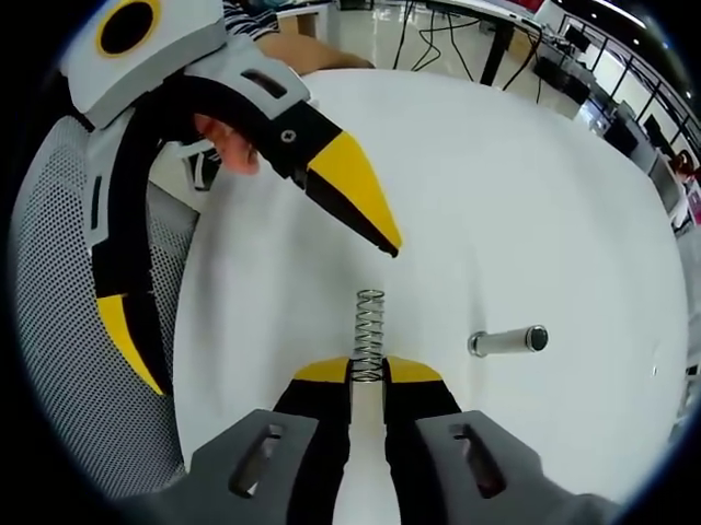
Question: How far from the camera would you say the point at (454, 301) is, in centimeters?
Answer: 13 centimeters or so.

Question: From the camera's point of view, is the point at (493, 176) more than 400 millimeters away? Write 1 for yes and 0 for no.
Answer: 0

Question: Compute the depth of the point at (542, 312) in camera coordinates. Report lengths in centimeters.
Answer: It's 13 centimeters away.

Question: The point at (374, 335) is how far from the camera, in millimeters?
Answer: Close to 124 millimeters.

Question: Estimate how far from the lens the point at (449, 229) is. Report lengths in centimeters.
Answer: It's about 15 centimeters away.

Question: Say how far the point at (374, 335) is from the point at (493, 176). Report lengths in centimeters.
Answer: 17 centimeters or so.

